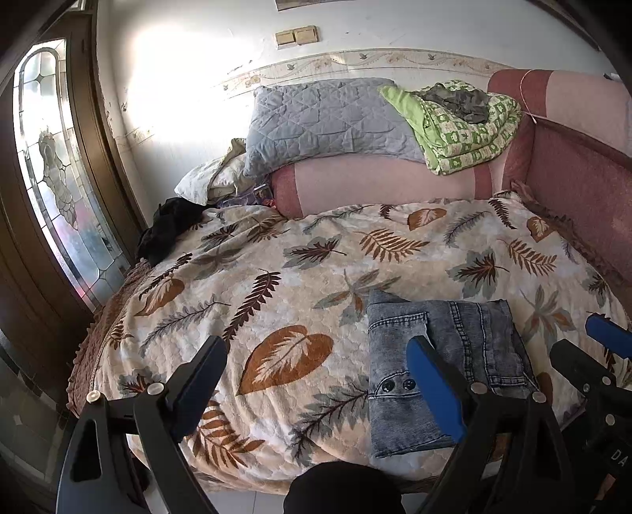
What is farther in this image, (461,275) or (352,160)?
(352,160)

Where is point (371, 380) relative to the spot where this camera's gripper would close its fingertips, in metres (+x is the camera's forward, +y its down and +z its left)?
(0.141, 0.097, -0.069)

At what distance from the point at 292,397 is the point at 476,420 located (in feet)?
0.911

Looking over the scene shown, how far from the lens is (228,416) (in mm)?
284

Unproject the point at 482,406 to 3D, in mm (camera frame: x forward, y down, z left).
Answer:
(59, 46, -57)

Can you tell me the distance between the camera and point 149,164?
1.000 meters

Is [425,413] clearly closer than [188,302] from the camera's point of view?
Yes

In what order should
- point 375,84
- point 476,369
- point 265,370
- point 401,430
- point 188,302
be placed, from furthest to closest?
point 375,84 > point 188,302 > point 265,370 > point 476,369 > point 401,430

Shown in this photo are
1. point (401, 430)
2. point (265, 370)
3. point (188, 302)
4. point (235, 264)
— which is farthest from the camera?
point (235, 264)

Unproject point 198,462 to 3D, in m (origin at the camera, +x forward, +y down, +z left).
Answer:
(0.240, 0.276, 0.170)

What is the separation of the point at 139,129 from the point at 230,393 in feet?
4.484

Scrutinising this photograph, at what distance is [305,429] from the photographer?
258 mm

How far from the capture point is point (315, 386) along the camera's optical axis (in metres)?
0.301

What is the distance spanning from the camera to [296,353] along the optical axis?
0.353m

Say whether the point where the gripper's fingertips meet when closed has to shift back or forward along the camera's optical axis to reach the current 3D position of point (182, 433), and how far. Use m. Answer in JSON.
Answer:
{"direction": "back", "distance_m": 0.069}

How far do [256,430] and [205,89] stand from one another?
1.237 metres

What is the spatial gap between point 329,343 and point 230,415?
18.6cm

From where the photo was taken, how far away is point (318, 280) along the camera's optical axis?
50.2cm

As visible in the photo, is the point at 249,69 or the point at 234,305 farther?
the point at 249,69

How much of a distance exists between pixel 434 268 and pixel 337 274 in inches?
8.17

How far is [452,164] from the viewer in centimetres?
60.5

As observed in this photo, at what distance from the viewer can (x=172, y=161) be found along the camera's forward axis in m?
0.996

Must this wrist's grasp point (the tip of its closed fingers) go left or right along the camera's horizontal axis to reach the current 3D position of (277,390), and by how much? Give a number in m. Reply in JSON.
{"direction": "left", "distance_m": 0.051}

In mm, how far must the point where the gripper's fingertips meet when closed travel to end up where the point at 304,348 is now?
244

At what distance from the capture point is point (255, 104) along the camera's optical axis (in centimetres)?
74.9

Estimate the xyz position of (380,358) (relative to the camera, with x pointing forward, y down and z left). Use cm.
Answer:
(28.3, 10.7, -8.1)

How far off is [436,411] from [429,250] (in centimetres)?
49.6
